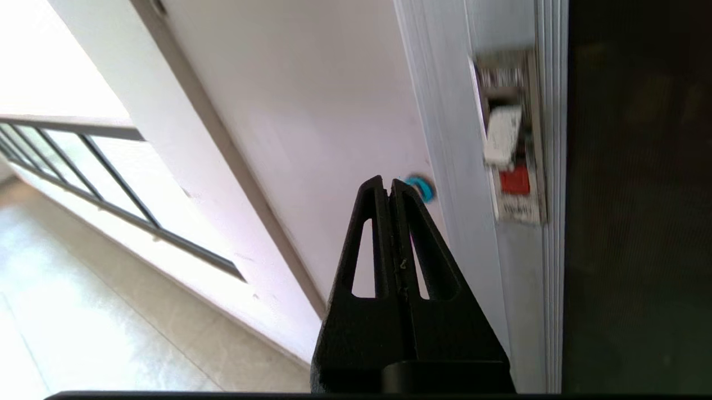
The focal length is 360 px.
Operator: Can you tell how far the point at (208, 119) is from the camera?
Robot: Approx. 820 millimeters.
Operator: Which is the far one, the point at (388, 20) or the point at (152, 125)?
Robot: The point at (152, 125).
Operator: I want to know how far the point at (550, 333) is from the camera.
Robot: Approx. 213 millimeters.
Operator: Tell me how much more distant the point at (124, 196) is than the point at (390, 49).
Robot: Approx. 1893 millimeters.
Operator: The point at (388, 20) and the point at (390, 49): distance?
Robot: Approx. 36 millimeters.
